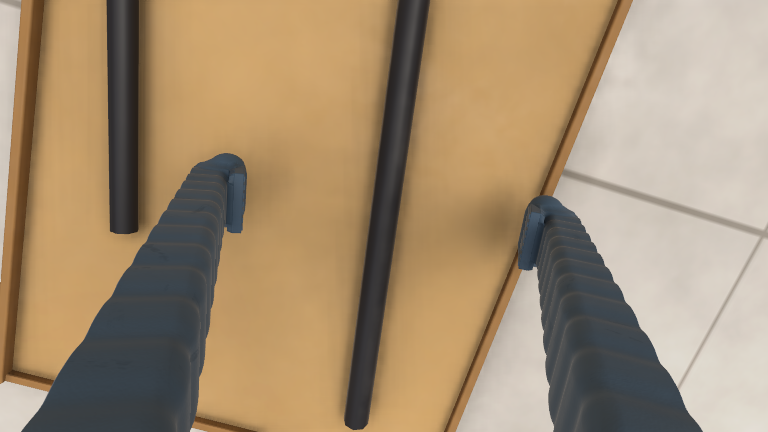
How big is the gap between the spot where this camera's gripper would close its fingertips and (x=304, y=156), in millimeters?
78

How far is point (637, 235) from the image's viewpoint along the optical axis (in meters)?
0.37

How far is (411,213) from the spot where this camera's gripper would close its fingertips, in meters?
0.04

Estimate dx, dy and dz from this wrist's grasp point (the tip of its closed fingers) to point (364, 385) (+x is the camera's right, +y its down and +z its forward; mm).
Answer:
(-17, 147, 53)

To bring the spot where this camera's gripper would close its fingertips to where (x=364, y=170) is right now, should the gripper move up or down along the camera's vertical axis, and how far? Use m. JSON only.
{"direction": "up", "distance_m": 0.029}

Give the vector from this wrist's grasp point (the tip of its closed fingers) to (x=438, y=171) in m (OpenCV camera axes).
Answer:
(0.041, -0.028, 0.028)

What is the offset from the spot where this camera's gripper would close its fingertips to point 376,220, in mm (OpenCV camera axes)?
(-6, 10, 18)

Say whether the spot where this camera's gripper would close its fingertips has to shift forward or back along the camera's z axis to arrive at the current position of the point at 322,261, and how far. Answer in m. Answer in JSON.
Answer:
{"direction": "forward", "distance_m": 0.048}

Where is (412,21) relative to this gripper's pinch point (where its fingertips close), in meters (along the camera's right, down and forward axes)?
(0.018, -0.123, -0.019)

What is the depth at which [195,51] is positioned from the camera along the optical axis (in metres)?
0.31

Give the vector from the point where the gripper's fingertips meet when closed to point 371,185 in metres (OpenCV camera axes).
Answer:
(-0.011, -0.018, 0.031)

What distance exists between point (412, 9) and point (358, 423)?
0.33 metres

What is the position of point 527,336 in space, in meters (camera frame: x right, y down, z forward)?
(0.132, 0.111, 0.395)

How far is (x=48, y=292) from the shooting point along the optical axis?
0.36 m

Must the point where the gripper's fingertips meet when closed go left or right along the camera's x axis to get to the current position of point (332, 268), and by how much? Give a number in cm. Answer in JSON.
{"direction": "left", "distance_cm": 4.3}

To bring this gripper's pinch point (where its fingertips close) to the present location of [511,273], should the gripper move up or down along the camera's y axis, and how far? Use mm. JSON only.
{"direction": "down", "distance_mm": 52}

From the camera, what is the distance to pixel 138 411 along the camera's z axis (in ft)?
0.23

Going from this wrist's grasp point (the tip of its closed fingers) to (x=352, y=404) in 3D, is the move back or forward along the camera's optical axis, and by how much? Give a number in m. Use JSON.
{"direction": "forward", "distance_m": 0.059}
